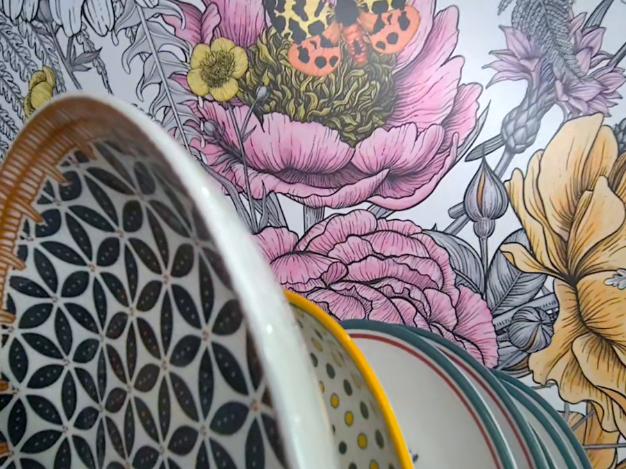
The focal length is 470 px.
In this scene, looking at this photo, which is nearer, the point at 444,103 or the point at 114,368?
the point at 114,368

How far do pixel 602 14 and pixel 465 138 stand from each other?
0.173 metres

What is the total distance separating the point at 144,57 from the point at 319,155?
0.640 ft

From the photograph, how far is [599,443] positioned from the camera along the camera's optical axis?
1.694 feet

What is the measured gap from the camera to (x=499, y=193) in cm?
48.4

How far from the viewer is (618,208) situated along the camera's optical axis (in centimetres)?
47.9

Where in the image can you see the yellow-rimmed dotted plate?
(362, 423)

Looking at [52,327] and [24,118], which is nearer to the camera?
[52,327]

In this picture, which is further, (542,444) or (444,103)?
(444,103)

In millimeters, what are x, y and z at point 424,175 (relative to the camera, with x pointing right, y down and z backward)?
(118, -57, -485)

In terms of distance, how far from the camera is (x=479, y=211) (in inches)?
19.21

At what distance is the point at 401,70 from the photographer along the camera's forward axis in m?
0.472

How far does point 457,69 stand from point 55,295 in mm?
411

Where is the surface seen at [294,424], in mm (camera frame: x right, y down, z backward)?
(-2, 27, -69)

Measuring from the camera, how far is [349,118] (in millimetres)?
481

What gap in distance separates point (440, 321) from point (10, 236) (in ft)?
1.363

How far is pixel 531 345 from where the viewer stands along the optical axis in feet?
1.657

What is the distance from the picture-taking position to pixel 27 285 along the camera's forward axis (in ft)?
0.667
